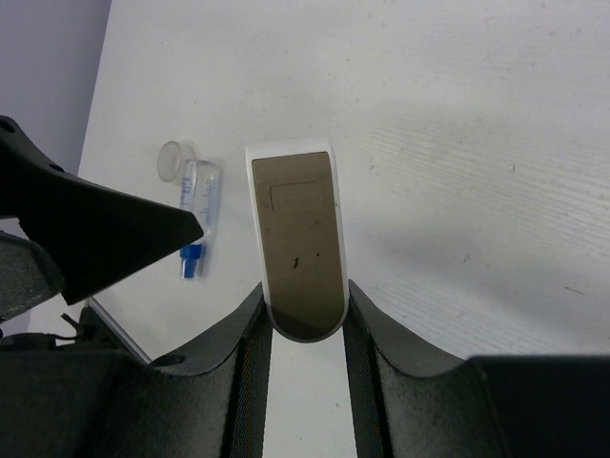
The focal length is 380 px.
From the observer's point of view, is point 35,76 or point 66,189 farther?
point 35,76

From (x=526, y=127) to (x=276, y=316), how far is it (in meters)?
0.211

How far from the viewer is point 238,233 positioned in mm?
390

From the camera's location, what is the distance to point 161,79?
0.489 m

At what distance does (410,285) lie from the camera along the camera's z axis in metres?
0.277

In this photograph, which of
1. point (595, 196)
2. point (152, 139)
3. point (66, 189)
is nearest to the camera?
point (66, 189)

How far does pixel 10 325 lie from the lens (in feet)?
2.221

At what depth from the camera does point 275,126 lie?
36.4cm

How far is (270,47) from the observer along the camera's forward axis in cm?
37.3

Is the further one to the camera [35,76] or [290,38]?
[35,76]

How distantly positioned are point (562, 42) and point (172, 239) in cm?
25.3

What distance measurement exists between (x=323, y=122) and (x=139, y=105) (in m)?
0.326

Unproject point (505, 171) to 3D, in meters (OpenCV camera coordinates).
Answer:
(0.126, -0.041, 0.242)

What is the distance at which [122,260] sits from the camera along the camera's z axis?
0.562 ft

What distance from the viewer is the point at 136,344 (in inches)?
19.74

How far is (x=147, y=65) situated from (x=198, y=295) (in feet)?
1.083

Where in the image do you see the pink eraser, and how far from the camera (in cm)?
(297, 229), 11.4 cm

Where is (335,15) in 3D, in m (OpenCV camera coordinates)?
(0.020, -0.193, 0.328)
